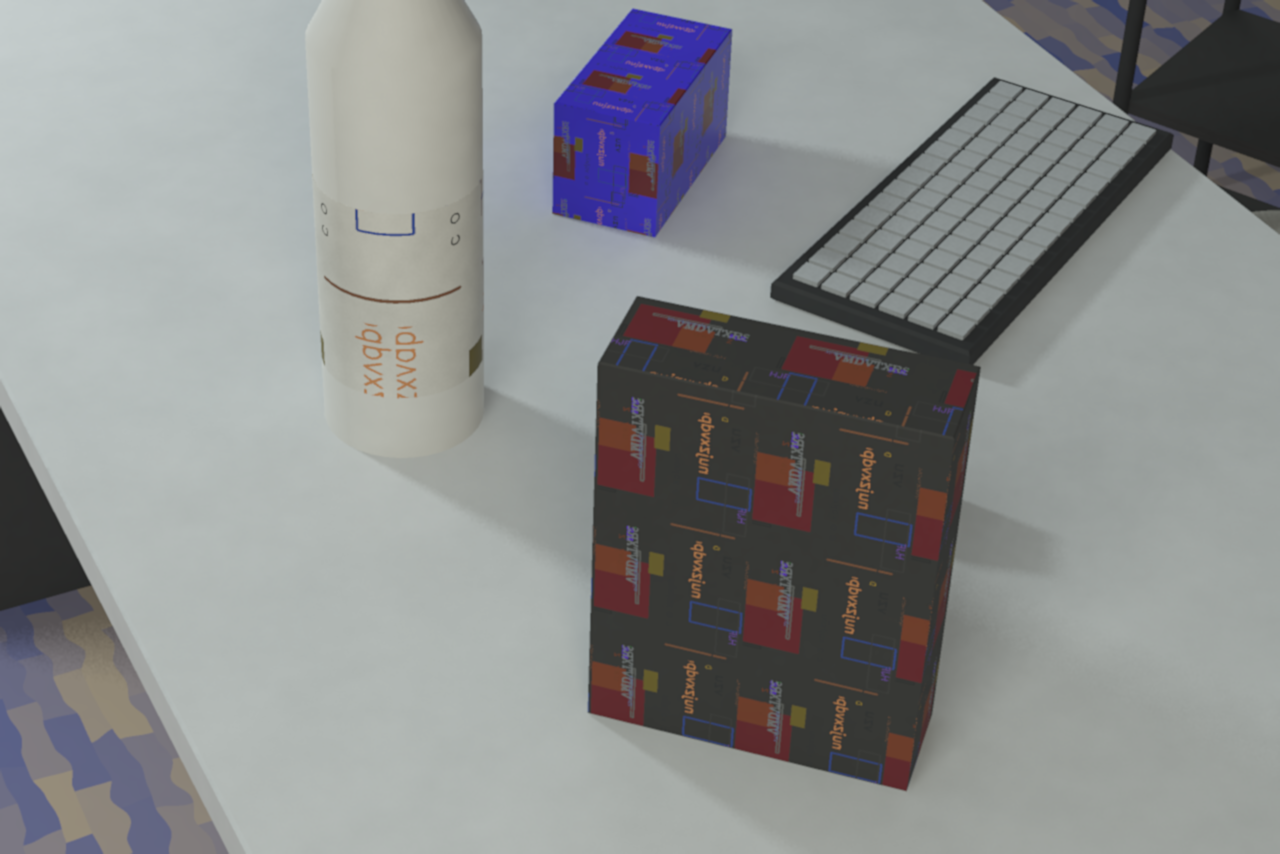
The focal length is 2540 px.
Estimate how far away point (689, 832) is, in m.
1.158
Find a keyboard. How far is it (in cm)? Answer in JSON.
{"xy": [973, 222], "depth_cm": 155.0}
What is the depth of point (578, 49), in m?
1.741
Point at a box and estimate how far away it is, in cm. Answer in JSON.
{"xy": [774, 537], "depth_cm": 111.9}
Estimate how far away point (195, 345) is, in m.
1.449
